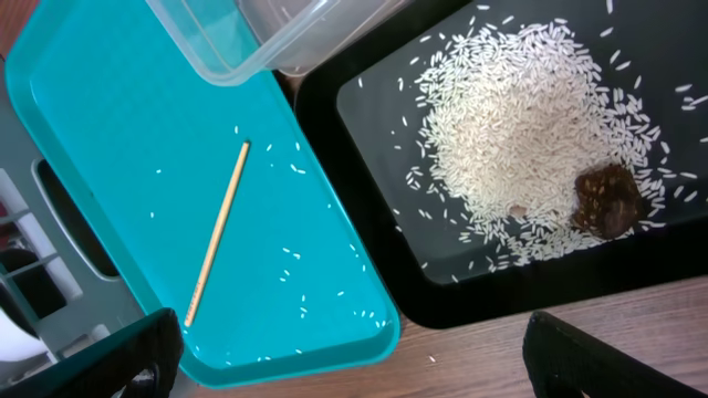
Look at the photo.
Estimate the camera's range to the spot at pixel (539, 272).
238 millimetres
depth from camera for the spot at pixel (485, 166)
229 millimetres
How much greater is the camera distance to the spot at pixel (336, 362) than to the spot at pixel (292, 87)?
61 millimetres
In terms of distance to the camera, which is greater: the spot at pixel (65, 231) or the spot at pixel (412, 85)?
the spot at pixel (65, 231)
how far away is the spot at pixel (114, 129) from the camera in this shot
351 millimetres
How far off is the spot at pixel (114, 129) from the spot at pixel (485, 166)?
345 millimetres
